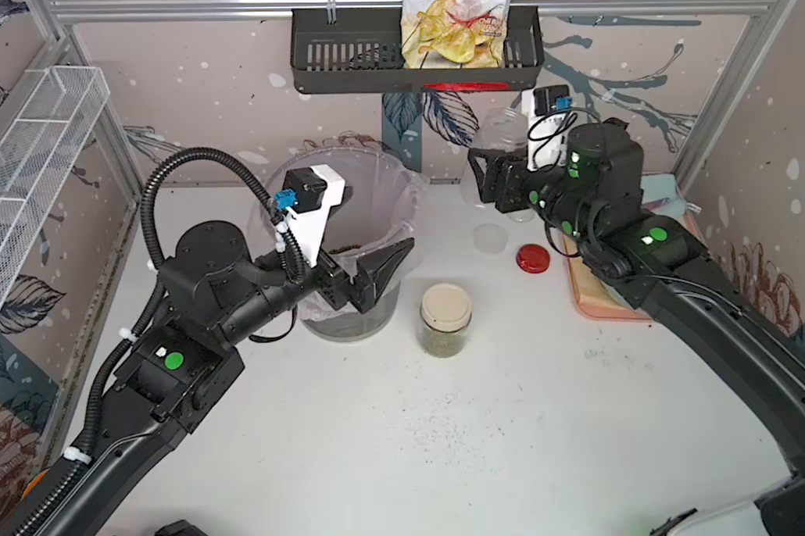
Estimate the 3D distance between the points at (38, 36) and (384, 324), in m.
0.768
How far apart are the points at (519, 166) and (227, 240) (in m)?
0.342
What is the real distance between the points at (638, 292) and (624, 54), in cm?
69.9
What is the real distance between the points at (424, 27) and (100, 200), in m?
0.742
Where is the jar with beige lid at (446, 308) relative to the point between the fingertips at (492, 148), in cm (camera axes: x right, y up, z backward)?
-4.1, -23.2, -16.4
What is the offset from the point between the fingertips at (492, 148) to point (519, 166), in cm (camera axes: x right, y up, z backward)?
1.0, -3.5, 10.1
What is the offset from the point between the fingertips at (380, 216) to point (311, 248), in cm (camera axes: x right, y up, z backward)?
-6.5, -3.2, 8.0
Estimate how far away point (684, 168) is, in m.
1.234
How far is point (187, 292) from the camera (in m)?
0.444
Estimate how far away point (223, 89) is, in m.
1.114
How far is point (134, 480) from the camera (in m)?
0.455
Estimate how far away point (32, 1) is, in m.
0.929
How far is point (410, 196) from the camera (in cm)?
86.4
